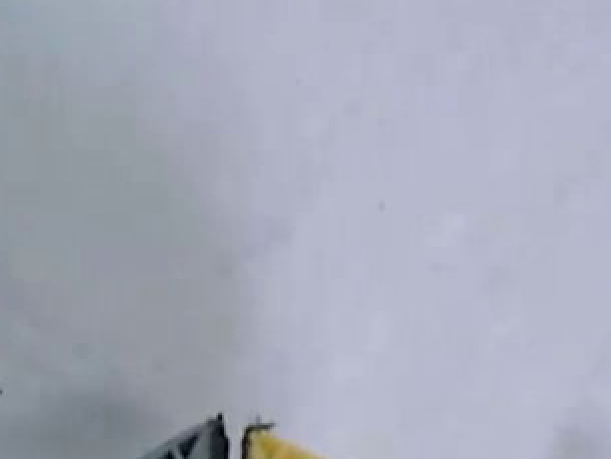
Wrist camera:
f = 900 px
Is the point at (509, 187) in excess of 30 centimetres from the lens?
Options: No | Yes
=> No
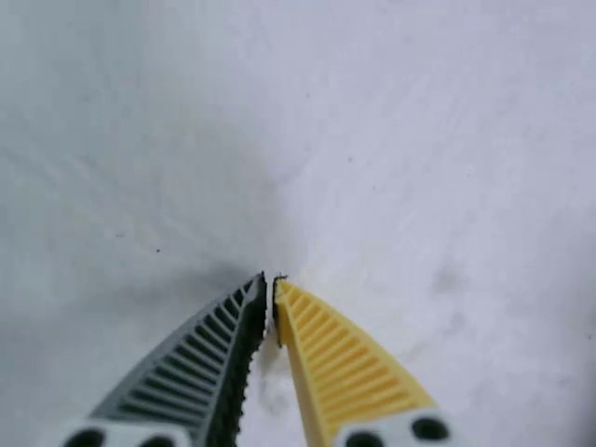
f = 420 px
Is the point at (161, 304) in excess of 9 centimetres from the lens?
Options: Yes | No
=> Yes
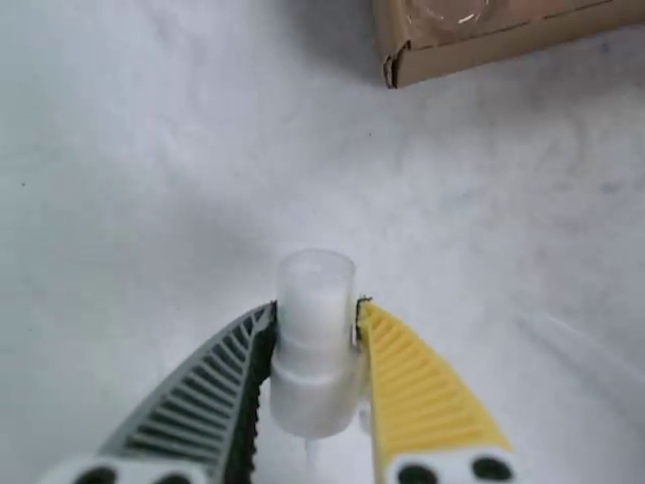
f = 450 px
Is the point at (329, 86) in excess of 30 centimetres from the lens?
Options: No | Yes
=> No
